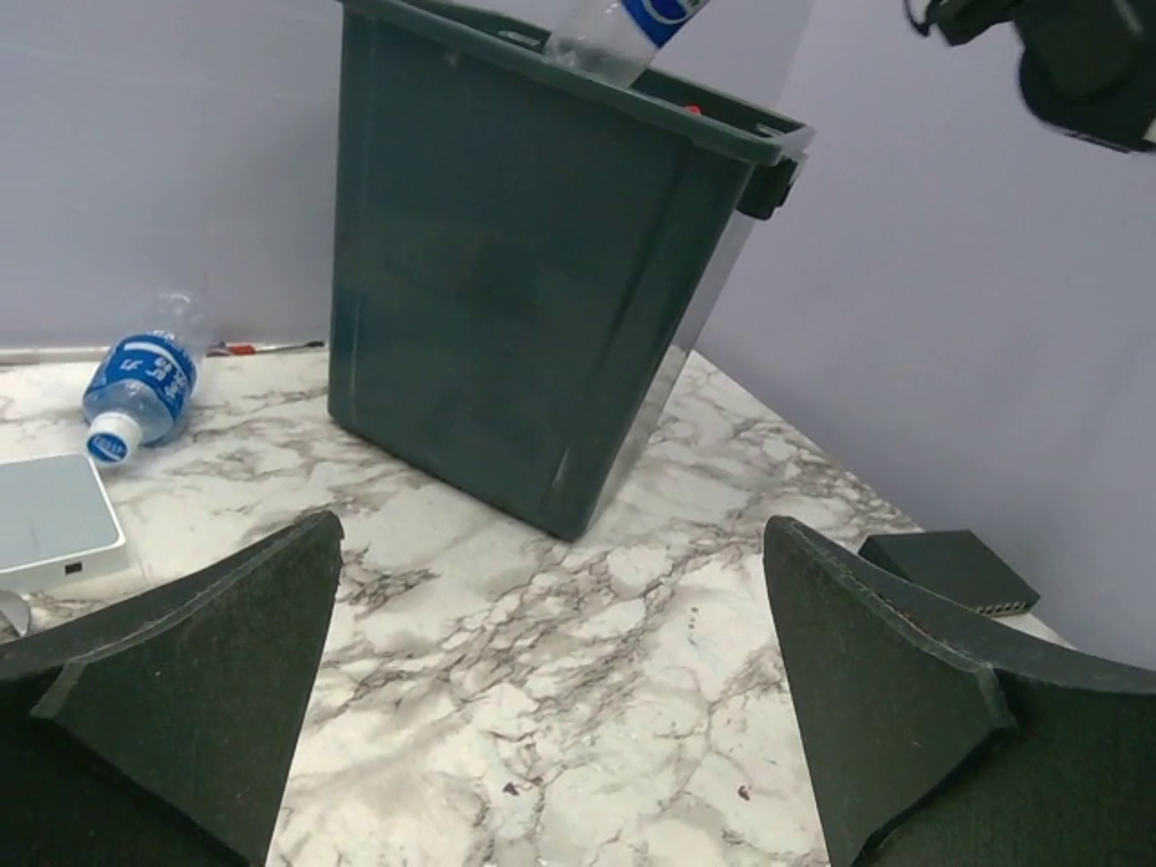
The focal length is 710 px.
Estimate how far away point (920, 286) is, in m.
0.803
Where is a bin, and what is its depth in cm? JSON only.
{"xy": [544, 221], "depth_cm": 45.9}
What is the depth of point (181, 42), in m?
0.545
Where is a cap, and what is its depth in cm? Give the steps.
Pixel: (114, 432)
Edges: (114, 412), (114, 463)
Apparent span = 463 - 412 = 51 px
Physical span: about 3.5 cm
Distance from the camera = focal length * physical span / apparent span = 710 * 3.5 / 51 = 48.7 cm
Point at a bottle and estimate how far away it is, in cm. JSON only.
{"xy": [138, 392], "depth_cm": 51.2}
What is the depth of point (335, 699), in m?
0.420
